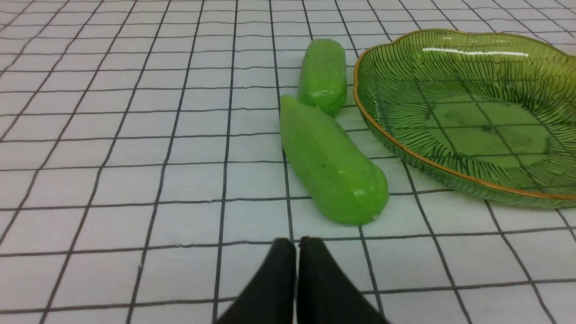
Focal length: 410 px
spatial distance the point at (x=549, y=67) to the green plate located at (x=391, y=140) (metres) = 0.216
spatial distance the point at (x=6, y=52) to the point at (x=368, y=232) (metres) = 0.428
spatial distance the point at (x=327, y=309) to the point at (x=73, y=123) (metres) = 0.340
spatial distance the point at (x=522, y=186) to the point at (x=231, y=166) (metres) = 0.222
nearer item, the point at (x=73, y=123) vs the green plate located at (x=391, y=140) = green plate located at (x=391, y=140)
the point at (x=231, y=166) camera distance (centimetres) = 31.7
